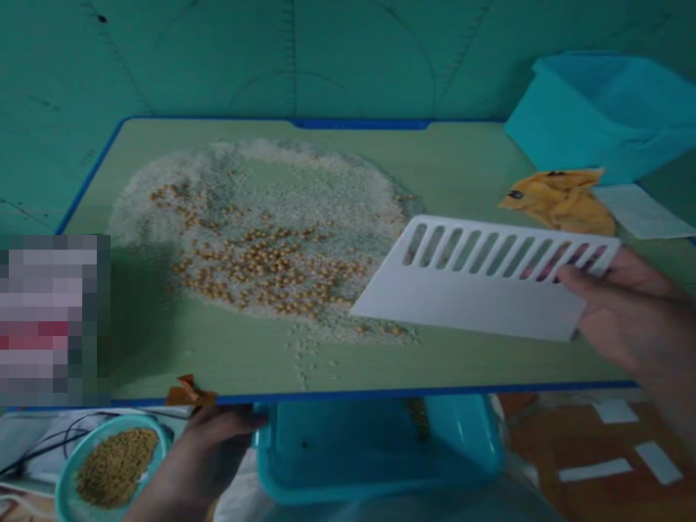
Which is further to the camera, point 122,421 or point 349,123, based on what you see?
point 122,421

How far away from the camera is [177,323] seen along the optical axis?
23.8cm

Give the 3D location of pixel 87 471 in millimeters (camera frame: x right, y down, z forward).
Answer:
(-535, 575, 589)

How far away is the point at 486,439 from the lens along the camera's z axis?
261 mm

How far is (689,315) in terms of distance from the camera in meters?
0.20

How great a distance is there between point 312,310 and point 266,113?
0.37 metres

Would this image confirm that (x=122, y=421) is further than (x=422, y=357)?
Yes

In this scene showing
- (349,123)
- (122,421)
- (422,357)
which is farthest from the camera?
(122,421)

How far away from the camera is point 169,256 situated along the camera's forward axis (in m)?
0.27

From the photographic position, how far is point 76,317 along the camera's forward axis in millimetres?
213

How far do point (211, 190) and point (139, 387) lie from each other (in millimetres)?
242

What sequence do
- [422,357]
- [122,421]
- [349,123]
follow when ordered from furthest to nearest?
1. [122,421]
2. [349,123]
3. [422,357]

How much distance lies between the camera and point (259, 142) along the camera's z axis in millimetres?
372

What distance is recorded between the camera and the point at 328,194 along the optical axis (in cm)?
33.7

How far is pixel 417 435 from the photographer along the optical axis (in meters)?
0.33

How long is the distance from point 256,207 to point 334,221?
0.08 meters

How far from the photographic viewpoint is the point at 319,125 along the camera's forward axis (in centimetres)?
41.5

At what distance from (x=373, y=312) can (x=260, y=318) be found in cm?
9.1

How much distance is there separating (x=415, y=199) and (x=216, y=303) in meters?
0.25

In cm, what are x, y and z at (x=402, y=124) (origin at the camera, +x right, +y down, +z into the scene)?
(7.3, -25.1, 43.2)

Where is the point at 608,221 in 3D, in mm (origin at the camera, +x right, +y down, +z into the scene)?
(262, -54, 342)

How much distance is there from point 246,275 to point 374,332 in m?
0.12
